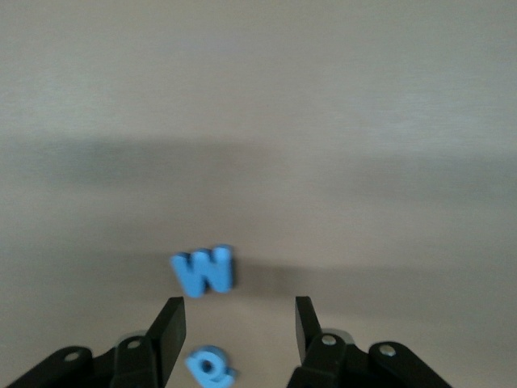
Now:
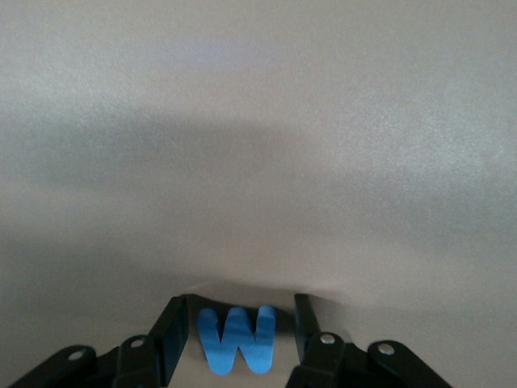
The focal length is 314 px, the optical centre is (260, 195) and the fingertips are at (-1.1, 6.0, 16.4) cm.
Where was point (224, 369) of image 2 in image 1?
[196, 290]
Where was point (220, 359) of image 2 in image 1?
[191, 282]
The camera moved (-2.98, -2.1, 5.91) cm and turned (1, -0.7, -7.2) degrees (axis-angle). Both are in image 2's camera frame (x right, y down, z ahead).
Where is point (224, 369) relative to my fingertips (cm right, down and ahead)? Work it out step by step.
Same point in image 1: (196, 290)
Lens distortion: small
Without the rotation = (196, 290) rotated by (-1, 0.7, 7.2) degrees = (188, 287)
Disparity in y = 287 - 369 = -82 px
Pixels from centre = 287 - 195 = 92 px
Depth = (focal length * move down - pixels from centre * move ahead) / disparity = (314 * (-2.1) - 92 * 5.91) / (-82) = (-659.4 - 543.72) / (-82) = -1203.12 / (-82) = 14.7 cm
Right of the camera = (x - centre x) * depth / focal length = (224 - 260) * 14.7 / 314 = -1.7 cm
Down from the camera = (y - centre y) * depth / focal length = (369 - 195) * 14.7 / 314 = 8.1 cm
Offset = (right, down, depth) - fingertips = (-1.7, 8.1, 14.7) - (-1.1, 6.0, 16.4) = (-0.6, 2.1, -1.7) cm
If I closed now, would that point be between the fingertips? no
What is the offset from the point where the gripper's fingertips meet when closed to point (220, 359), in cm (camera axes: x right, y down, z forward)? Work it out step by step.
Same point in image 1: (191, 282)
Lens distortion: small
Without the rotation = (191, 282) rotated by (-1, 0.7, 7.2) degrees = (184, 279)
Disparity in y = 279 - 359 = -80 px
Pixels from centre = 279 - 195 = 84 px
Depth = (focal length * move down - pixels from centre * move ahead) / disparity = (314 * (-2.1) - 84 * 5.91) / (-80) = (-659.4 - 496.44) / (-80) = -1155.84 / (-80) = 14.4 cm
Right of the camera = (x - centre x) * depth / focal length = (220 - 260) * 14.4 / 314 = -1.8 cm
Down from the camera = (y - centre y) * depth / focal length = (359 - 195) * 14.4 / 314 = 7.5 cm
Offset = (right, down, depth) - fingertips = (-1.8, 7.5, 14.4) - (-1.1, 6.0, 16.4) = (-0.7, 1.5, -2.0) cm
If I closed now, would that point be between the fingertips? maybe
